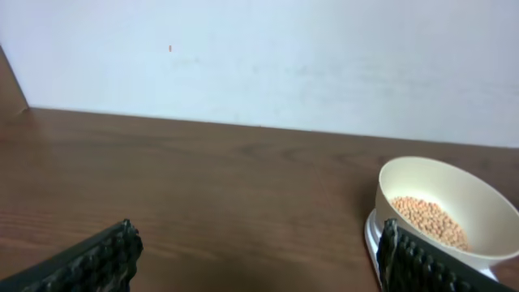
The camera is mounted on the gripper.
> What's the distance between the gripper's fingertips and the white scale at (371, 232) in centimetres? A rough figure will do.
33 centimeters
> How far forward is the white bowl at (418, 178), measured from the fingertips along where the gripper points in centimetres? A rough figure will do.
27 centimeters
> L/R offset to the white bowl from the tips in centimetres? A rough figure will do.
24 centimeters right
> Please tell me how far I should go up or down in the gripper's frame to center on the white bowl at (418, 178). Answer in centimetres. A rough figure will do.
15 centimeters down
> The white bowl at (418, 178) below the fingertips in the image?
no
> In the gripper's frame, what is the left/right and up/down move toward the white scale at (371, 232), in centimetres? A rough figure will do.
16 centimeters right, then 20 centimeters down
